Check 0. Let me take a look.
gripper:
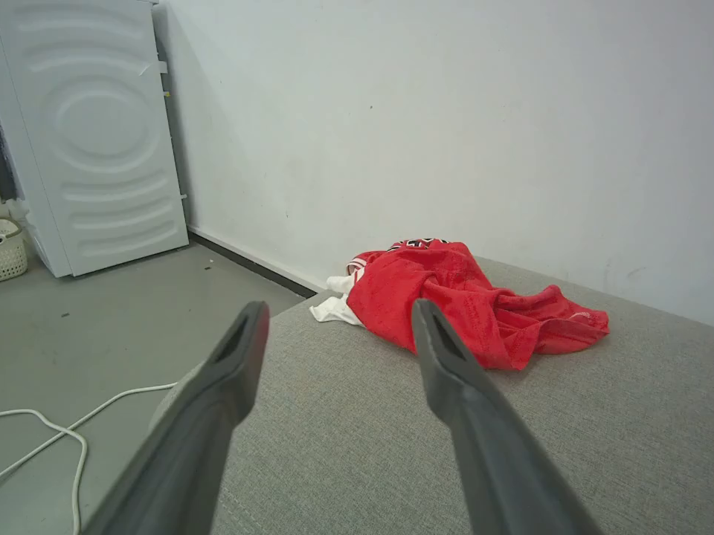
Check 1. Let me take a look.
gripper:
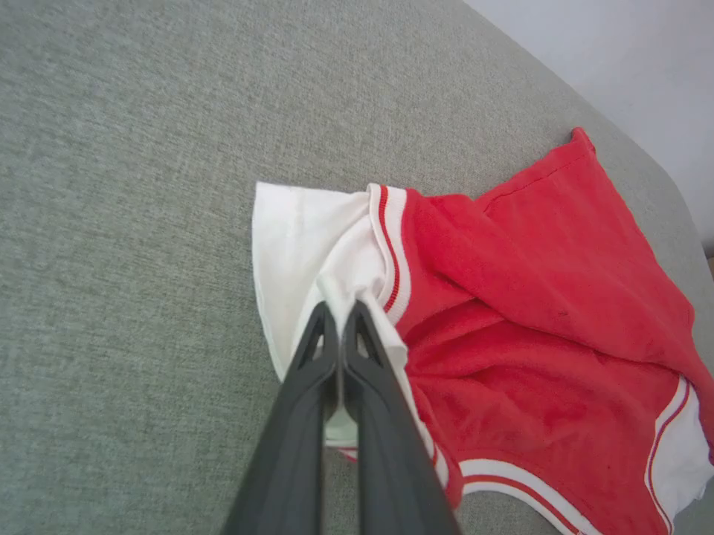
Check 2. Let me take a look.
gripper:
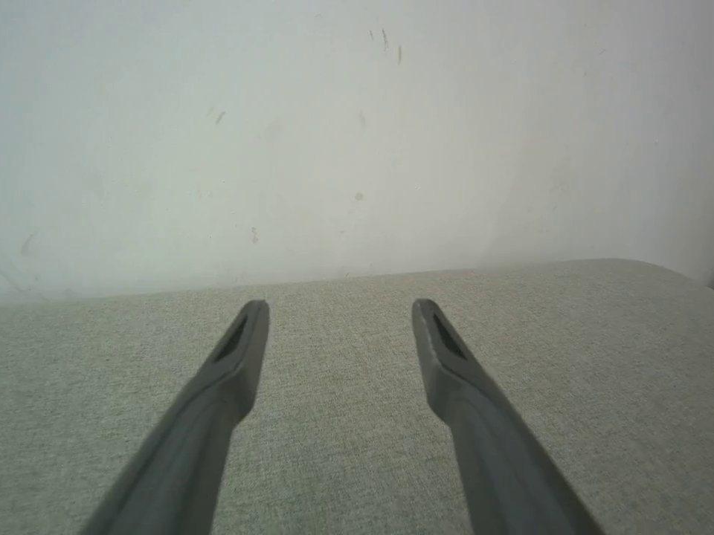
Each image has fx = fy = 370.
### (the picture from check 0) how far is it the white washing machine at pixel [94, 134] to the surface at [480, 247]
Around 126.5 cm.

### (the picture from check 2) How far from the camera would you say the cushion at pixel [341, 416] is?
Around 19.9 cm.

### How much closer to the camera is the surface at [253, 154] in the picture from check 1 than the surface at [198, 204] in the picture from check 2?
24.6 cm.

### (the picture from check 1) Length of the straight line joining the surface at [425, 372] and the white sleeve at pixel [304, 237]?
Around 8.1 cm.

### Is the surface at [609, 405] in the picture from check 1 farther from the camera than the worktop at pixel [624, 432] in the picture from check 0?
No.

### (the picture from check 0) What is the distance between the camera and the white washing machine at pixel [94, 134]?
Around 118.0 cm.

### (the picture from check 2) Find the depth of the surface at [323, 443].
Around 18.3 cm.

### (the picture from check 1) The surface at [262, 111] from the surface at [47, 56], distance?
Around 7.8 cm.

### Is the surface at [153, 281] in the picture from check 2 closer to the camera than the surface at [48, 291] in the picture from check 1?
No.

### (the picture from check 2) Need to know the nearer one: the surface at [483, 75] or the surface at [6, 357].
The surface at [6, 357].

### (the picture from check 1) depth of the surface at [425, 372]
Around 16.7 cm.

